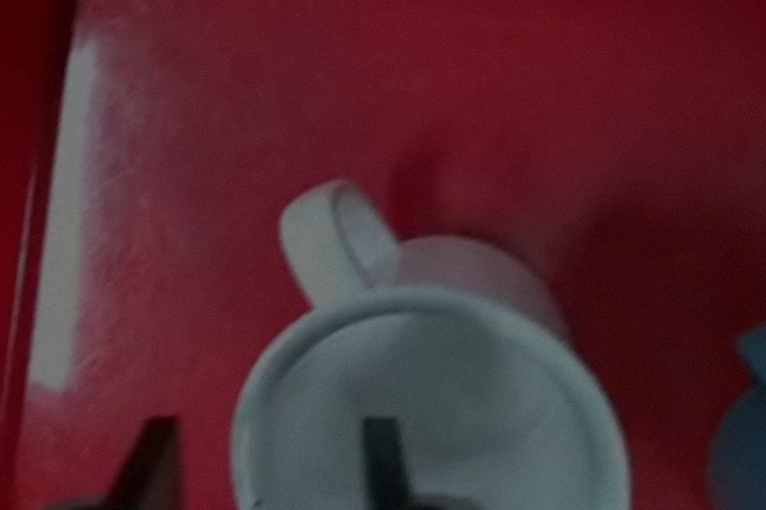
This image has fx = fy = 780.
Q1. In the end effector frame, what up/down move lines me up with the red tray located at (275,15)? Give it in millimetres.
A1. up by 92

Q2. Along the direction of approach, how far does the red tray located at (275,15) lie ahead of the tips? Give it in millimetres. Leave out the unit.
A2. 66

